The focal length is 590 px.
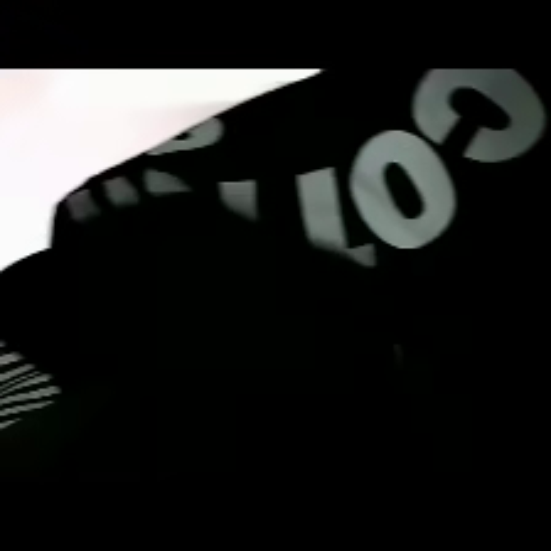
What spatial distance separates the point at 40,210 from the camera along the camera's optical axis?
1.108ft

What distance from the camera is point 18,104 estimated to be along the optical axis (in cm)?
33.4

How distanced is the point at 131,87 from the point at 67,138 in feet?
0.163

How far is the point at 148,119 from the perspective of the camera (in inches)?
13.93

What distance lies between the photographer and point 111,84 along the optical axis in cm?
34.9

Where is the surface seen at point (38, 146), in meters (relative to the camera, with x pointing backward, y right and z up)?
(-0.337, -0.125, 0.079)

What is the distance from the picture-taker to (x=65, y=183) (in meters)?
0.342

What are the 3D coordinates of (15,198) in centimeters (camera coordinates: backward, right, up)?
(-33.3, -13.6, 4.9)

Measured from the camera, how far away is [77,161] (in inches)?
13.52

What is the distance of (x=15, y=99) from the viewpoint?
334 millimetres

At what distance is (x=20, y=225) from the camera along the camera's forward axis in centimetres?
33.4

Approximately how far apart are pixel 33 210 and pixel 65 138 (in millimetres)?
45

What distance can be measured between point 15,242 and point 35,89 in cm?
8.8

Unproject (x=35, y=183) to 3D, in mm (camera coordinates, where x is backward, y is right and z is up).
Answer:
(-335, -126, 58)

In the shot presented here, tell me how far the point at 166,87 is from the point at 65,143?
2.77 inches

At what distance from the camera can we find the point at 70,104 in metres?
0.341

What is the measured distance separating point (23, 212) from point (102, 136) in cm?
6.3
